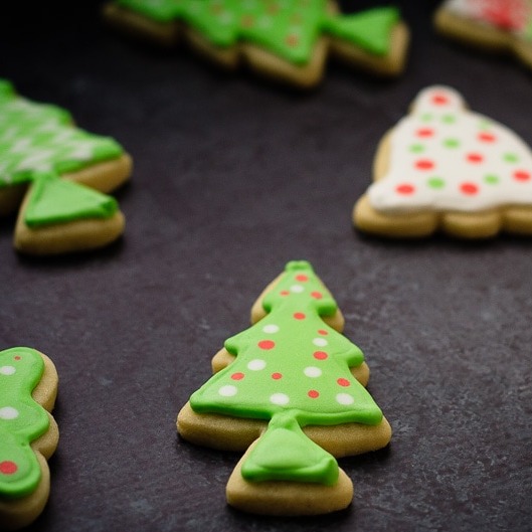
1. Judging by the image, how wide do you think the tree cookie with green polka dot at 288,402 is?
57 mm.
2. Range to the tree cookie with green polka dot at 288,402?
484 mm.
